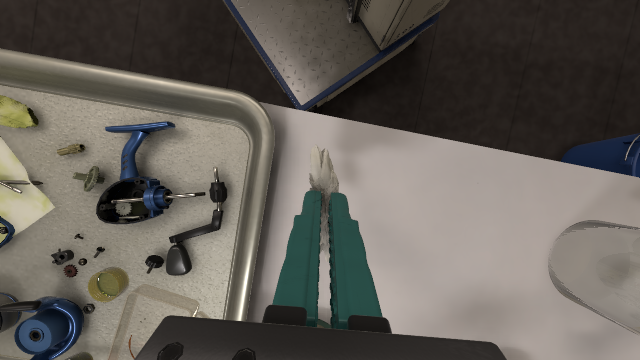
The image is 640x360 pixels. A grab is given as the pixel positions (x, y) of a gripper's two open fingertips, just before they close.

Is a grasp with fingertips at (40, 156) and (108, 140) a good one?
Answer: Yes

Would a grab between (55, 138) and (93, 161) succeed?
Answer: No

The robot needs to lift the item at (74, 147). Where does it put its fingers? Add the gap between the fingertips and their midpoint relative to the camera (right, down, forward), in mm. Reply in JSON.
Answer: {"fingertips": [[53, 150], [96, 150]], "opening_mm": 41, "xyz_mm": [-239, -29, 229]}

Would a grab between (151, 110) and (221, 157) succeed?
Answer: No

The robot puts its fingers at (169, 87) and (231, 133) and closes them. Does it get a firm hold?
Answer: No

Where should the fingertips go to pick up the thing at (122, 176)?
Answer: [[113, 167], [183, 213]]

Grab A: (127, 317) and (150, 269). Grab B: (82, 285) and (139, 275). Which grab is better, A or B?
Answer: B

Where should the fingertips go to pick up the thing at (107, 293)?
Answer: [[112, 307], [115, 256]]

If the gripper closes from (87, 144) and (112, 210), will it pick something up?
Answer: No

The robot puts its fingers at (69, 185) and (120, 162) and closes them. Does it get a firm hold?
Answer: Yes

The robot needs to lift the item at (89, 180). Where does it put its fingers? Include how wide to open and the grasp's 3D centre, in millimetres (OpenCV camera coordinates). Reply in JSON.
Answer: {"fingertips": [[79, 204], [118, 154]], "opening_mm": 62, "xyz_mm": [-215, -1, 228]}

